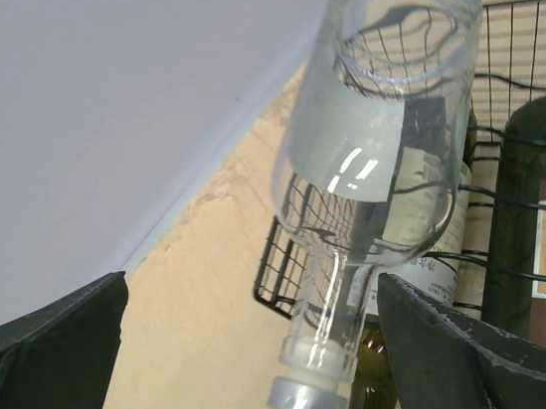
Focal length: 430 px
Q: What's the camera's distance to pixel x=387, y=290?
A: 134 mm
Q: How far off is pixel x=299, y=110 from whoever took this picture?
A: 239 mm
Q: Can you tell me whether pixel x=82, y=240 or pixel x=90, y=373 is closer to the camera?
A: Pixel x=90, y=373
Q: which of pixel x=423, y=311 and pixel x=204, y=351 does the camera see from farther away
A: Pixel x=204, y=351
